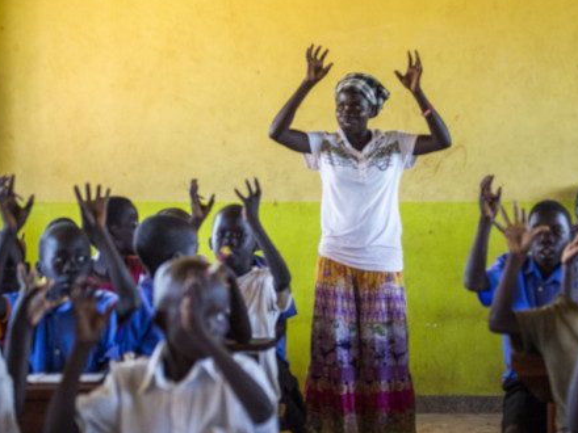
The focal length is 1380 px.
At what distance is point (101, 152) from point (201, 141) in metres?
0.53

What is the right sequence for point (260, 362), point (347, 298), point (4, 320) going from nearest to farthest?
point (260, 362) → point (4, 320) → point (347, 298)

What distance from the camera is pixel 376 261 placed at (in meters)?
5.81

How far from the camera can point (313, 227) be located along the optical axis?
711cm

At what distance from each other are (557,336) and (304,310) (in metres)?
3.46

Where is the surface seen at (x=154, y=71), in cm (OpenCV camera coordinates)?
(-69, -75, 718)

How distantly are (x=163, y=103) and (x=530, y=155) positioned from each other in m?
1.90

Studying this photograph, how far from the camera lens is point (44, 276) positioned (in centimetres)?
423

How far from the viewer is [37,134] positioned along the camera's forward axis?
7.31m

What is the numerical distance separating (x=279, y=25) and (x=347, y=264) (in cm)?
176

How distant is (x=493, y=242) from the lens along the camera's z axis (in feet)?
22.9

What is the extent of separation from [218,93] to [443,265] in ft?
4.77

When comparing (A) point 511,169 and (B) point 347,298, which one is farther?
(A) point 511,169

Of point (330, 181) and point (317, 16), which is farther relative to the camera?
point (317, 16)

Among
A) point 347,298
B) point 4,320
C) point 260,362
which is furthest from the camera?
point 347,298

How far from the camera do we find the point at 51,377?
12.1 ft

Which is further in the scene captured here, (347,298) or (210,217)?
(210,217)

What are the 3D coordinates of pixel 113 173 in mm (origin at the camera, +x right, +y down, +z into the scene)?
(-908, -221, 7241)

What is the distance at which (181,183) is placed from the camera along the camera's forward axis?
23.5ft

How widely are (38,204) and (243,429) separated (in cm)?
450

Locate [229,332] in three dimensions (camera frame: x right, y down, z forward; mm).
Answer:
(-158, 308, 3663)

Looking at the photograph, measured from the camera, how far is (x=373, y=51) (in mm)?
7007

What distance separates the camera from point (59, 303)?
3.98m
